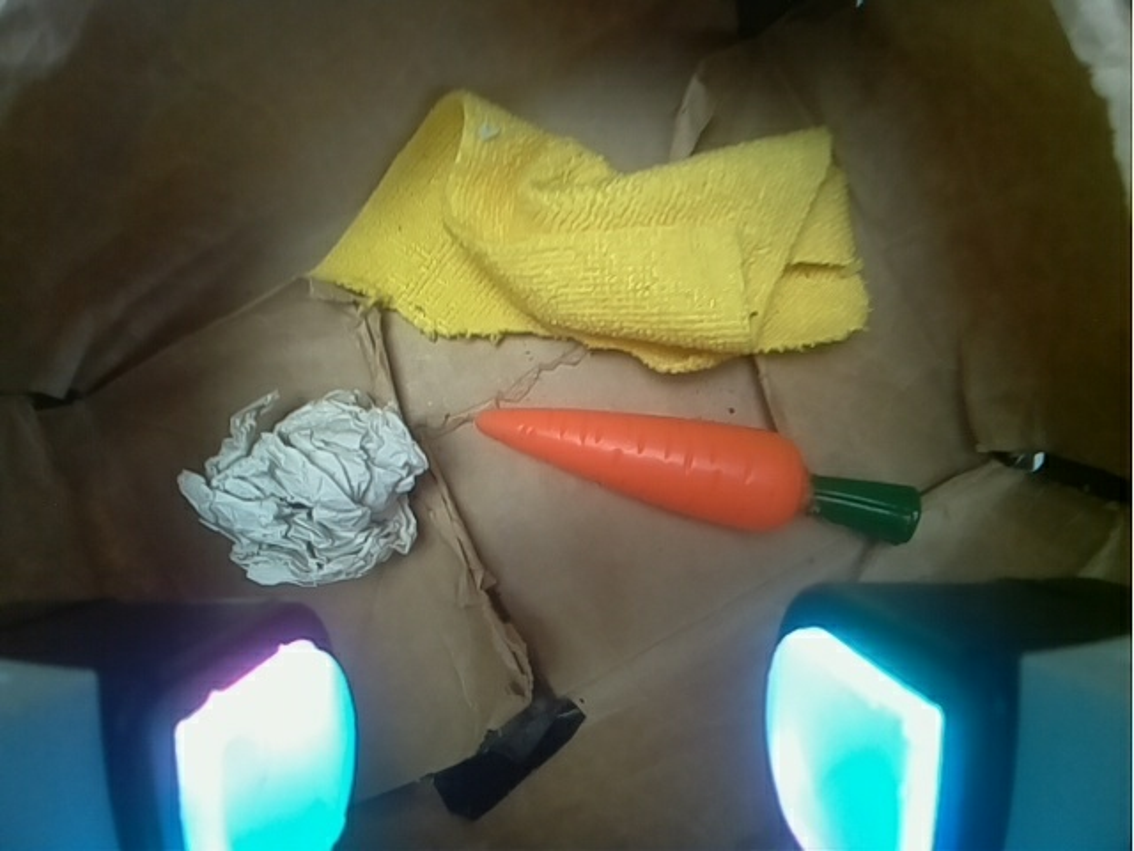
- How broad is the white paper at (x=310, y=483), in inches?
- Somewhere near 2.2 inches.
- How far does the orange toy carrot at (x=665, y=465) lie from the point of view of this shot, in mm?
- 172 millimetres, roughly.
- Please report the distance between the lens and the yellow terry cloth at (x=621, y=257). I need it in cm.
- The depth is 15.3 centimetres.
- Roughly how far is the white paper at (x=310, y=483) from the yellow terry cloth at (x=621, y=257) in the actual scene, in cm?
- Roughly 9.9 centimetres.
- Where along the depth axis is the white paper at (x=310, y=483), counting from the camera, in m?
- Somewhere near 0.148 metres.
